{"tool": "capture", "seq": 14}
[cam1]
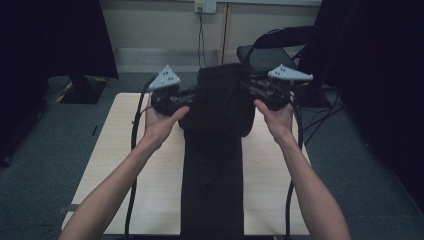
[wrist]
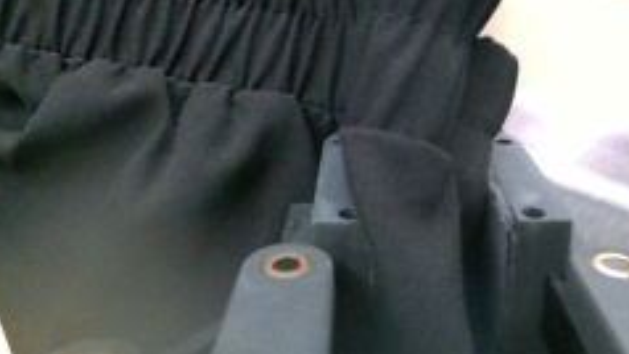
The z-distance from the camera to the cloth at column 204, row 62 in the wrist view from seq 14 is 0.16 meters.
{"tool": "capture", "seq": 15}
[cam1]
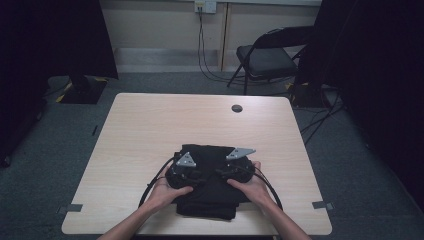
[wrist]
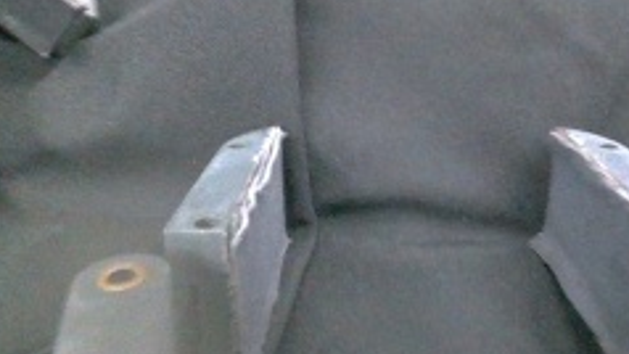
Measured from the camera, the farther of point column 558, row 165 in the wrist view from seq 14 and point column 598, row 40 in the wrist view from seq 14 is point column 558, row 165 in the wrist view from seq 14.
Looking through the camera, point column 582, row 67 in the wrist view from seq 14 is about 1.42 meters away.
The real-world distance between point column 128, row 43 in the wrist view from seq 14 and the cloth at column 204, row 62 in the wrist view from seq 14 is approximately 0.02 meters.
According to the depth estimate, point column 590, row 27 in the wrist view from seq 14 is 1.36 meters from the camera.
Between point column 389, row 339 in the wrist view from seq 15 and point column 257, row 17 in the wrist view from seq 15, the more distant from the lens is point column 257, row 17 in the wrist view from seq 15.
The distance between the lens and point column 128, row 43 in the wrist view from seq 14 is 0.16 meters.
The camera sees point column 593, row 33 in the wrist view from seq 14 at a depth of 1.36 meters.
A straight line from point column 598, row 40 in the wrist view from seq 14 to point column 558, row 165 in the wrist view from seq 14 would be 0.46 meters long.
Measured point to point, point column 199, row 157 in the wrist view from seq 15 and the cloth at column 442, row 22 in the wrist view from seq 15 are 0.06 meters apart.
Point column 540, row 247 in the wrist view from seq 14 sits 0.07 meters from the camera.
